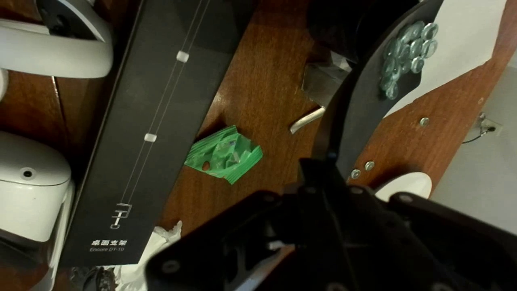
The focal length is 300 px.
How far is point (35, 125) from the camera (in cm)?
30.0
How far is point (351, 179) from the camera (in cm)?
57.7
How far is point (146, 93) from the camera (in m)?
0.265
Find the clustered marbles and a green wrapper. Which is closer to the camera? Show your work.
Clustered marbles: at (408, 52), depth ≈ 16.9 cm
Green wrapper: at (226, 155), depth ≈ 39.0 cm
Comparison: 16.9 < 39.0
Closer: clustered marbles
